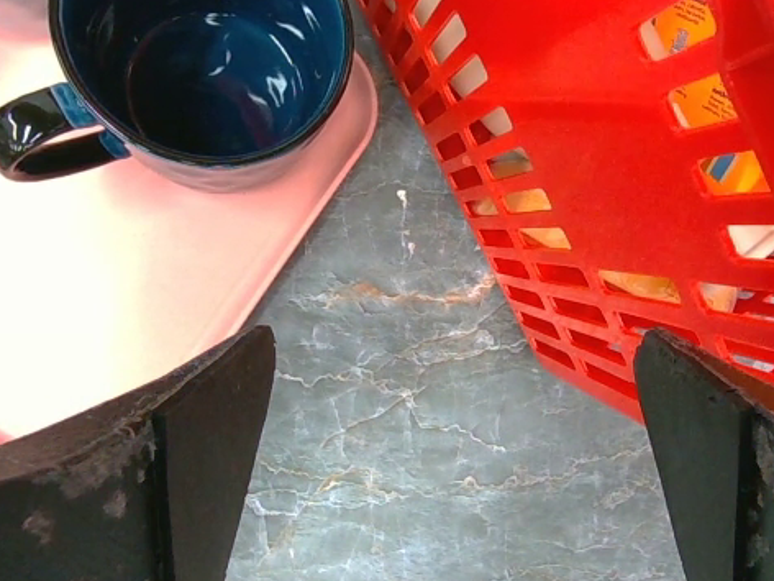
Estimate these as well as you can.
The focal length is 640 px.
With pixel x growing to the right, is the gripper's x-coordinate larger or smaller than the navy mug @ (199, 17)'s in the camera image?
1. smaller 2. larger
2
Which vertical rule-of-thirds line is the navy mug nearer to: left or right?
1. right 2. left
2
